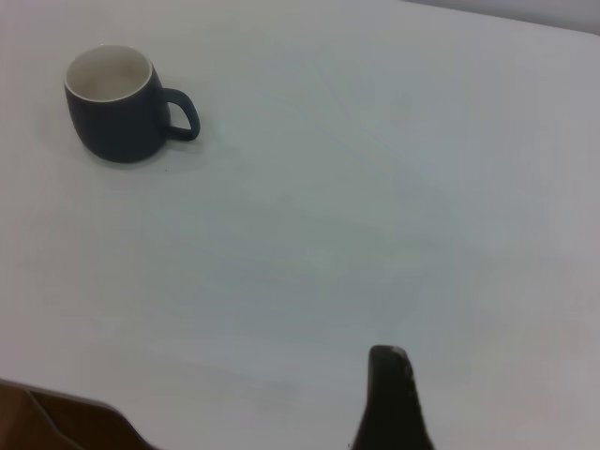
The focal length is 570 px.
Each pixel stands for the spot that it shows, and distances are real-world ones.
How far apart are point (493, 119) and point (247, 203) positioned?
0.947ft

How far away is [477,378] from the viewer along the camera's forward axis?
1.566 ft

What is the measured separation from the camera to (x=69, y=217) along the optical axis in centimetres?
55.5

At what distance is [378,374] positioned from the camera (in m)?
0.109

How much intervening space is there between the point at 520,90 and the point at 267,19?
12.38 inches

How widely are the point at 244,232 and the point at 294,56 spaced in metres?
0.250

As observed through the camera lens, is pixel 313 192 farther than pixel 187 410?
Yes

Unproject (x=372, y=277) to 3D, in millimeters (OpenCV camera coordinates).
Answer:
(72, 44, 526)

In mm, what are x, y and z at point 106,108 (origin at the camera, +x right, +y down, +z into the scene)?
(-170, -110, 518)

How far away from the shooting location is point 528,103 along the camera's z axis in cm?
64.4

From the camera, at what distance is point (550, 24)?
2.385 feet

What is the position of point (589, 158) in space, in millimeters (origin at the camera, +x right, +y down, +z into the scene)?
(308, -74, 603)

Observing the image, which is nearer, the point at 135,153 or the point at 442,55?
the point at 135,153

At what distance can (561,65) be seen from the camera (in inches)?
26.68

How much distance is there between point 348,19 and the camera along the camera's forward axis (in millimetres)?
716

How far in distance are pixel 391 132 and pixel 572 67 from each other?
0.244 metres

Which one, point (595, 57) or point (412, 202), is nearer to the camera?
point (412, 202)

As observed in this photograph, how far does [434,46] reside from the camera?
2.272 feet

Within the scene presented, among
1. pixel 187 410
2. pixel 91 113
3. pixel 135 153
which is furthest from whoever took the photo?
pixel 135 153

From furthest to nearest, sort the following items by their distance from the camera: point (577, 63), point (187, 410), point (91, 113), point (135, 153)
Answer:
point (577, 63)
point (135, 153)
point (91, 113)
point (187, 410)

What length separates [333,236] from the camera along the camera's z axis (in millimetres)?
548

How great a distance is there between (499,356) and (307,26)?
17.71 inches

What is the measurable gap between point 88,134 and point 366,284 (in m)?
0.303
